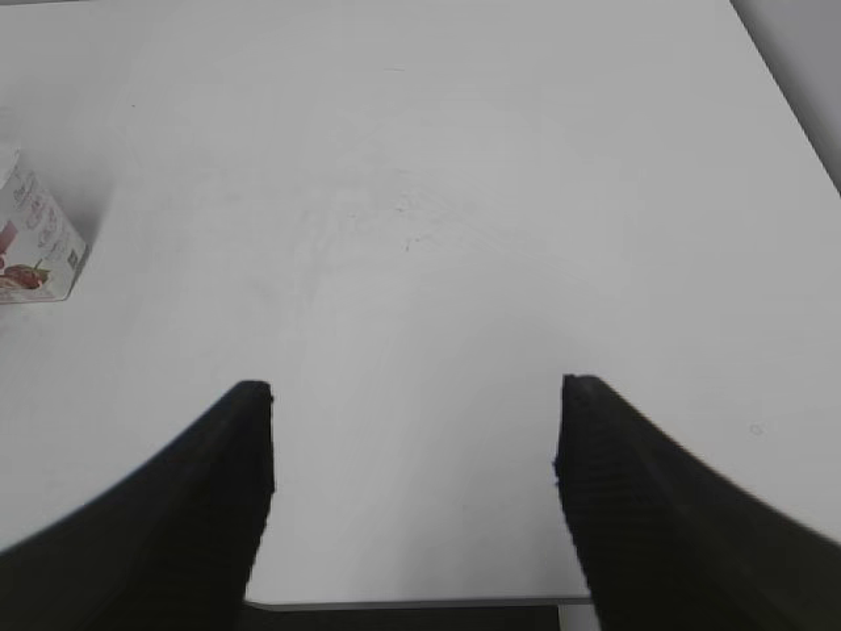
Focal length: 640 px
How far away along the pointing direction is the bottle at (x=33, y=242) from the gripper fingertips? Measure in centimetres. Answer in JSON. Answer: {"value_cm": 28.7}
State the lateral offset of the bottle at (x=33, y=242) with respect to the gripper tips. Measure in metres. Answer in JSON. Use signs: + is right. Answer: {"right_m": -0.233}
